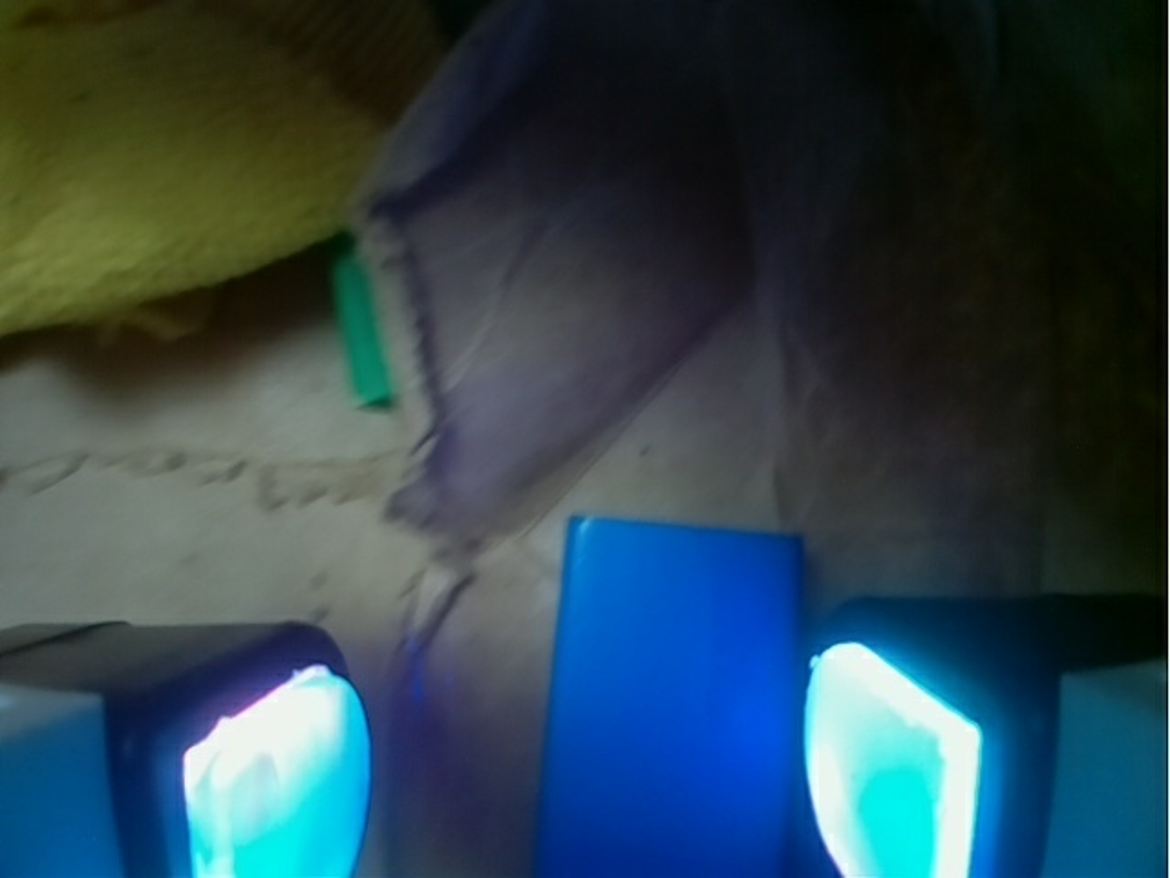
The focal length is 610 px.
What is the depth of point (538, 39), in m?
0.07
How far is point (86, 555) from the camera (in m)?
0.10
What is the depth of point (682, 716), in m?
0.07
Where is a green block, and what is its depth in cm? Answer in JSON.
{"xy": [362, 331], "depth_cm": 8.4}
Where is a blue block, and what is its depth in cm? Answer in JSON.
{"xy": [670, 703], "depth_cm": 7.3}
